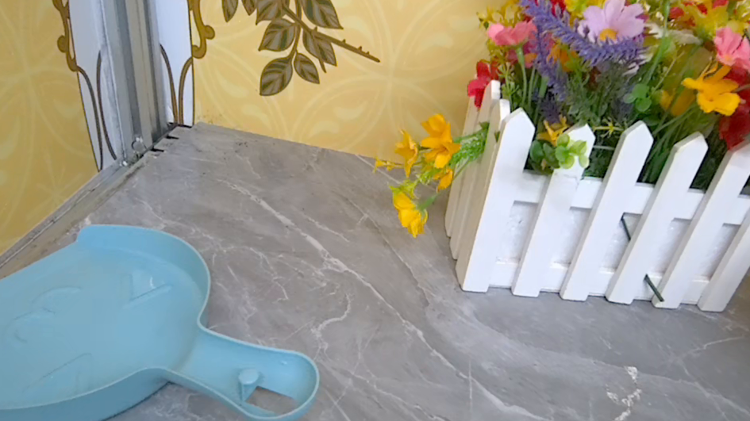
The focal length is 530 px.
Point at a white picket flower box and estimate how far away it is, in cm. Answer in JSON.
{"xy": [535, 231], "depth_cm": 34.0}
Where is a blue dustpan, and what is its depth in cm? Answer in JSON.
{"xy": [38, 357], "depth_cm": 26.4}
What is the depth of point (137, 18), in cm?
46.6
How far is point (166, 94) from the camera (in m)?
0.520
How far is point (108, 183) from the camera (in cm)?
48.2
